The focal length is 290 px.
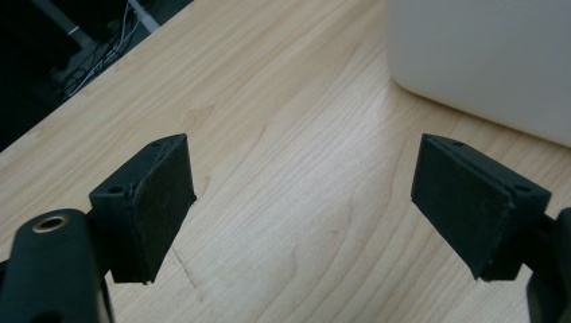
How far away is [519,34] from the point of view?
5.45 inches

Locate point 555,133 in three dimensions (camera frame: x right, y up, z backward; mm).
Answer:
(157, 16, -168)

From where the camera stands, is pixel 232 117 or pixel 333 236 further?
pixel 232 117

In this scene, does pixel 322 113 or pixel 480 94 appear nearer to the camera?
pixel 480 94

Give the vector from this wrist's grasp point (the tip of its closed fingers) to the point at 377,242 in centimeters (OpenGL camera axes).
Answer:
(5.3, -5.6, -7.6)

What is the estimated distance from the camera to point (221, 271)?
0.203 metres

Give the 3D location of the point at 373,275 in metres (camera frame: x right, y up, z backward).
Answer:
(0.053, -0.069, -0.176)

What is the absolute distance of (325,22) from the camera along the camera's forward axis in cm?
29.3

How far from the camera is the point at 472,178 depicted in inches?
2.99

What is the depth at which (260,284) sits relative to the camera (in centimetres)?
19.2

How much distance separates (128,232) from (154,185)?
0.52 inches

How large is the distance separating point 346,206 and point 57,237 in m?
0.166

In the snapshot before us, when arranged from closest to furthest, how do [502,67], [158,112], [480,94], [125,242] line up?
[125,242] < [502,67] < [480,94] < [158,112]

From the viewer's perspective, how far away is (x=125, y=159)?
27.9 cm

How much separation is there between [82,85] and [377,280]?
1.900 metres

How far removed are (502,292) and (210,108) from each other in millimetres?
257

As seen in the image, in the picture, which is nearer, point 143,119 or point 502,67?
point 502,67

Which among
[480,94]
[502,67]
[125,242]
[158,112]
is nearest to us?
[125,242]

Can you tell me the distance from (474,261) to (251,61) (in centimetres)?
26.8

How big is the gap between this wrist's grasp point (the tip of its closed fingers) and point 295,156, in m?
0.121

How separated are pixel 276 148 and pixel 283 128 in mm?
20

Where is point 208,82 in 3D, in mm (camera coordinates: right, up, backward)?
(-79, 81, -298)

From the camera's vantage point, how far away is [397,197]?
0.635 ft

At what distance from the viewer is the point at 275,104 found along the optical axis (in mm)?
260

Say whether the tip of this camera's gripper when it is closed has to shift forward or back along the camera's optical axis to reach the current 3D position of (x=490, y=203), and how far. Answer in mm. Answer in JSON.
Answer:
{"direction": "back", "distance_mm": 37}

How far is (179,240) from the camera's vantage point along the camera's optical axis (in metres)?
0.222

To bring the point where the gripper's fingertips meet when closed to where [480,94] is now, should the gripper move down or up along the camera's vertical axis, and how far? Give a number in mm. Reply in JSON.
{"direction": "up", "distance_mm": 37}
